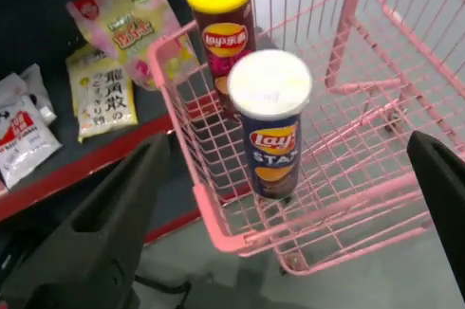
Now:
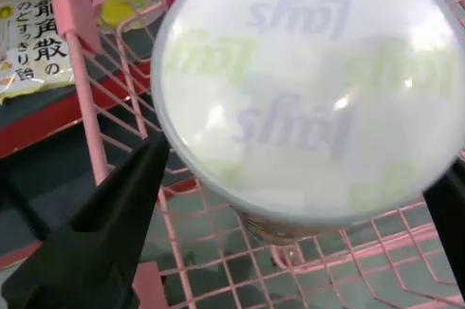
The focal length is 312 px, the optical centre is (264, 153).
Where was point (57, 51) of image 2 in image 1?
[120, 104]
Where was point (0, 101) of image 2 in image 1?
[80, 140]
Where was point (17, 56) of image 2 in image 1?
[94, 108]
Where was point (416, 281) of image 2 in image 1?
[405, 280]
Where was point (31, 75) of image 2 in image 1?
[103, 120]
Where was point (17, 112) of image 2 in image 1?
[91, 147]
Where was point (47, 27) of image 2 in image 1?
[114, 89]
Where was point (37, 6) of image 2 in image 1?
[106, 75]
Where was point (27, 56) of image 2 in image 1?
[101, 108]
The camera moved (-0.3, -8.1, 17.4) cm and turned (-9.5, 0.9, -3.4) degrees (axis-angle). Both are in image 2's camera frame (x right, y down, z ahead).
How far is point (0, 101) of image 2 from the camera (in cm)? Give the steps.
Match in image 1: (80, 140)
Lens distortion: small
Corrected for the turn = (80, 140) rotated by (9.5, -0.9, 3.4) degrees = (71, 75)
Shift in x = 71 - 0 = 71 px
Pixels from centre = 71 - 264 = -193 px
Depth = (focal length × move right - pixels from centre × move ahead) / shift = (312 × (-0.3) - (-193) × 17.4) / 71 = (-93.6 - (-3358.2)) / 71 = 3264.6 / 71 = 46.0 cm
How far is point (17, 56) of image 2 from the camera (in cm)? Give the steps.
Match in image 1: (94, 108)
Lens distortion: small
Corrected for the turn = (94, 108) rotated by (9.5, -0.9, 3.4) degrees = (85, 42)
Shift in x = 85 - 17 = 68 px
Pixels from centre = 85 - 264 = -179 px
Depth = (focal length × move right - pixels from centre × move ahead) / shift = (312 × (-0.3) - (-179) × 17.4) / 68 = (-93.6 - (-3114.6)) / 68 = 3021 / 68 = 44.4 cm
